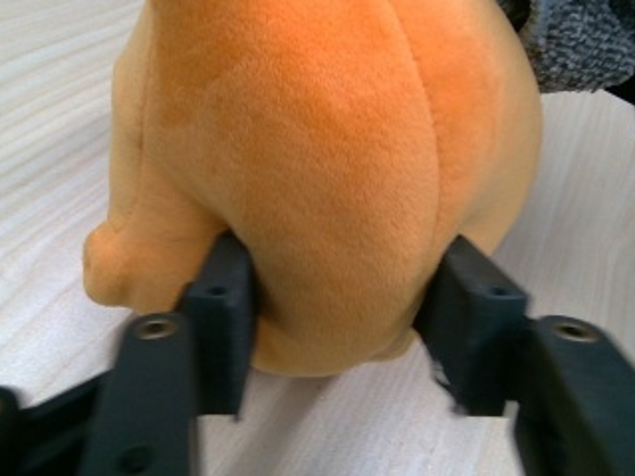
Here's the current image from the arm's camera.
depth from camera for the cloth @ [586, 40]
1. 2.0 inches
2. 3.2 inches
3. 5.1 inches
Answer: 3.
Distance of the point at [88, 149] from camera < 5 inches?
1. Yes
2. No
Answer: 2.
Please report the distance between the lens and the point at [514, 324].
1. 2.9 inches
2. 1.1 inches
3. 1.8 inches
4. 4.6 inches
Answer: 1.
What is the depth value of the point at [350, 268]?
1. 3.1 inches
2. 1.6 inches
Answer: 1.
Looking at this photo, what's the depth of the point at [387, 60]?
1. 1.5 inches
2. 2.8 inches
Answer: 2.
